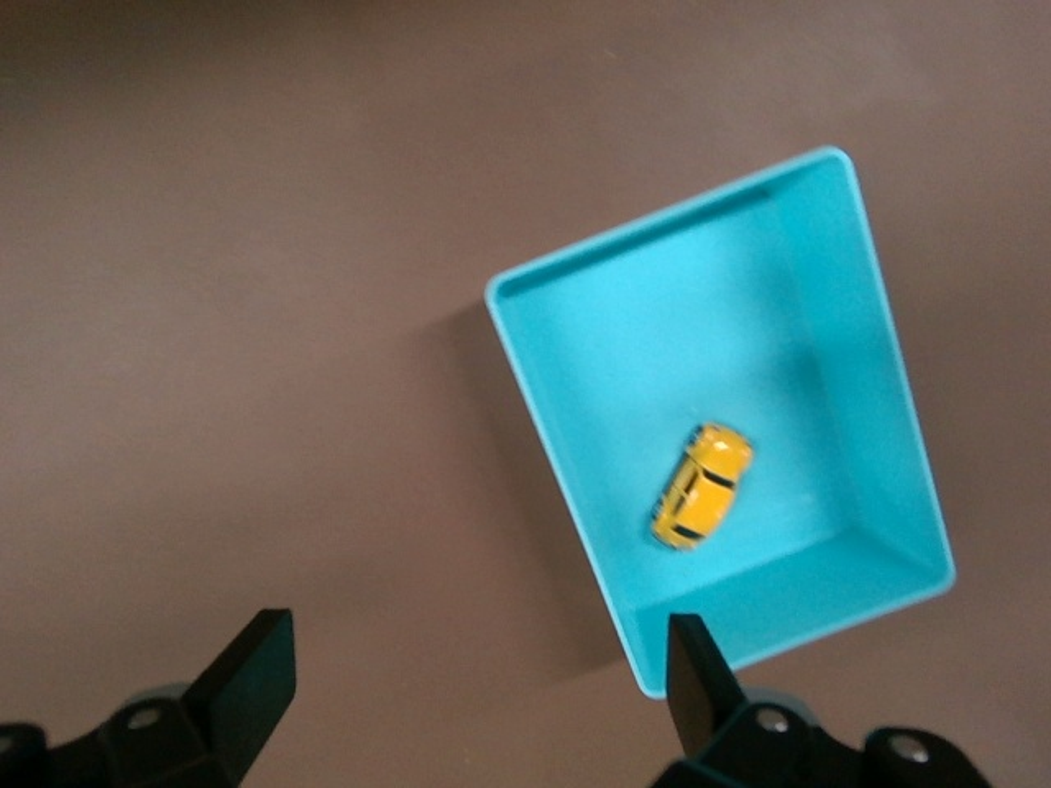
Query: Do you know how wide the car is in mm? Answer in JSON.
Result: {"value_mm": 48}
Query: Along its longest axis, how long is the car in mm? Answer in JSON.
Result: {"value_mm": 108}
